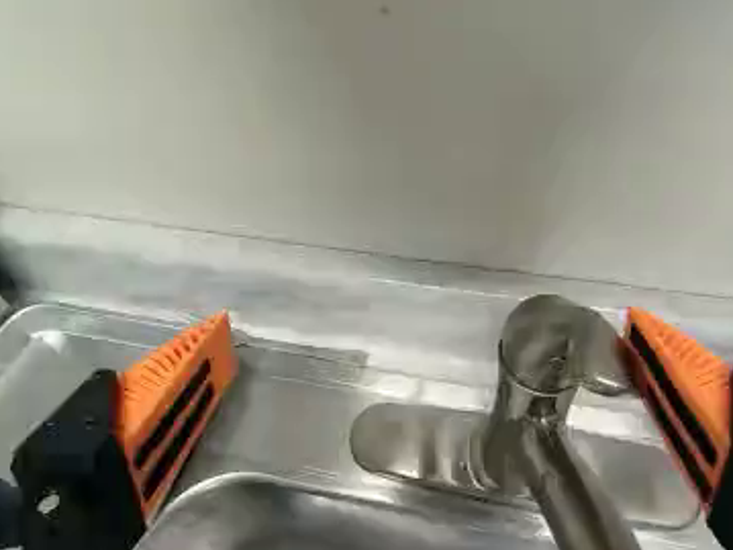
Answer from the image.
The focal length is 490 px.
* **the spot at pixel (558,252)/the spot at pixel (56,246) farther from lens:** spot at pixel (56,246)
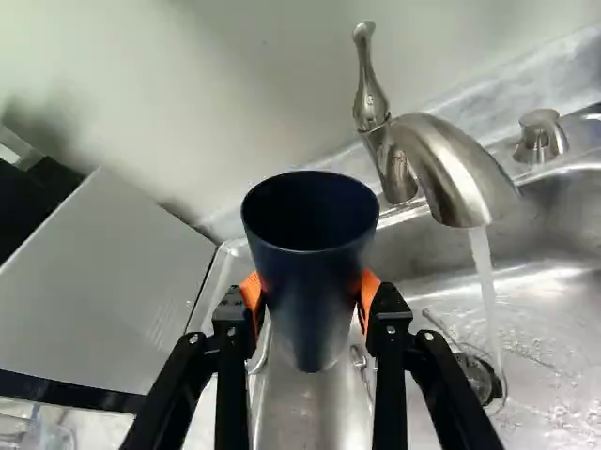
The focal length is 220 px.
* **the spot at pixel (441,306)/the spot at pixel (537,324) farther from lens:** spot at pixel (441,306)
